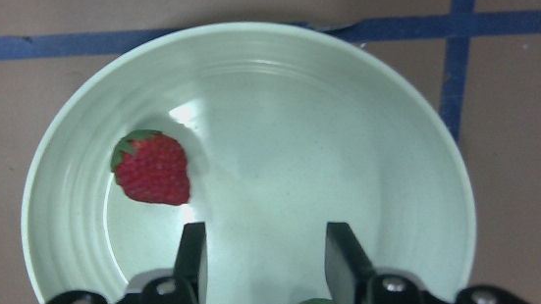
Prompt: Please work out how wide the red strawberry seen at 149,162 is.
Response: I'd put it at 1.3 inches.

